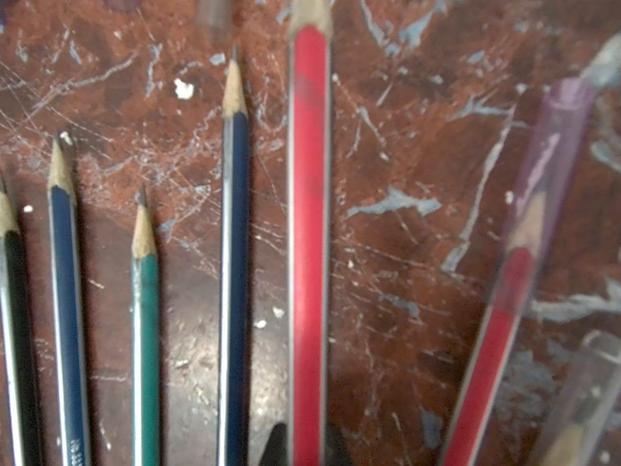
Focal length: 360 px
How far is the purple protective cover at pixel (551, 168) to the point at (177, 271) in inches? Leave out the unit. 3.9
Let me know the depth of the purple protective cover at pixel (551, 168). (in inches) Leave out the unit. 3.3
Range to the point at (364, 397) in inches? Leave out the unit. 3.7
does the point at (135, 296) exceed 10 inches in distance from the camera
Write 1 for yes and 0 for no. 0
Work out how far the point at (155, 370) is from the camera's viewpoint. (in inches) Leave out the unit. 4.1
